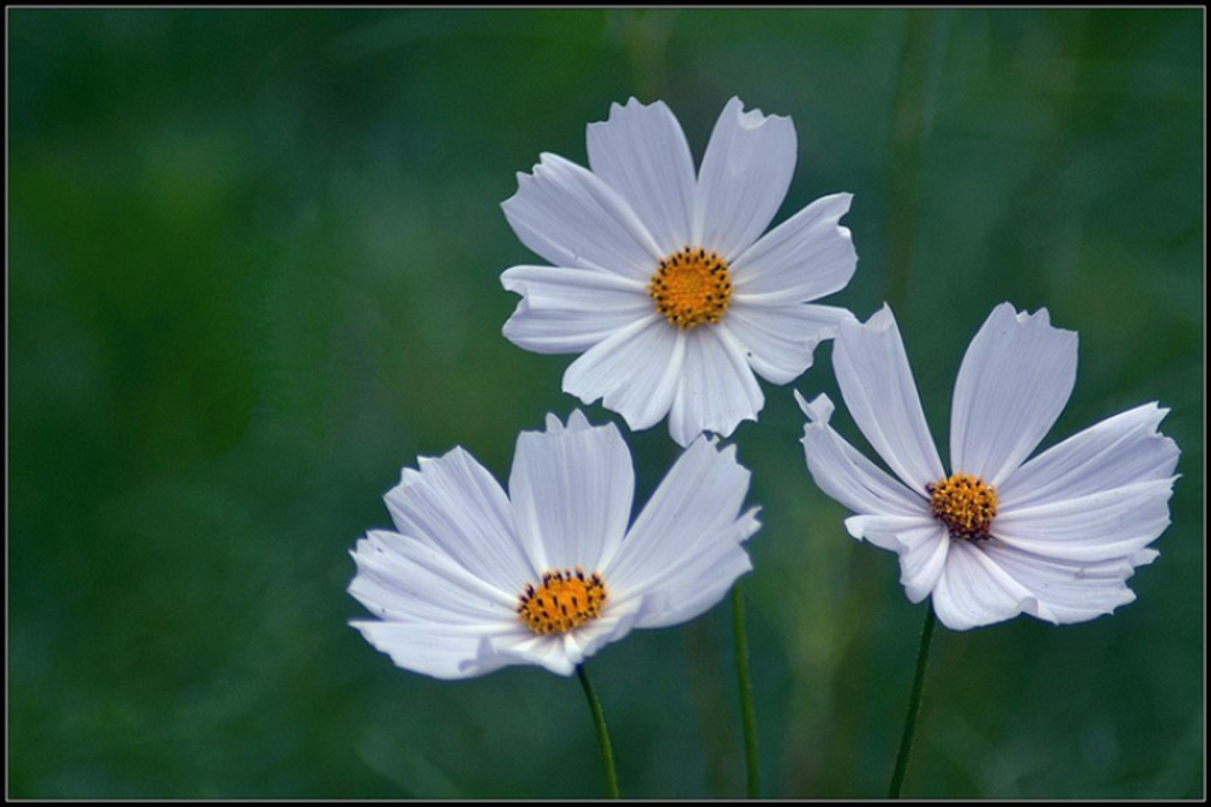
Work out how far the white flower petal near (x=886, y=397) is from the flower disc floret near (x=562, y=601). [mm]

about 66 mm

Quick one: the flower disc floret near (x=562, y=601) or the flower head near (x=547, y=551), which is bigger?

the flower head

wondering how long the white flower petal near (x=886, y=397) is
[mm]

about 32 mm

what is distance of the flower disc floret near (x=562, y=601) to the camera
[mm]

about 335 mm

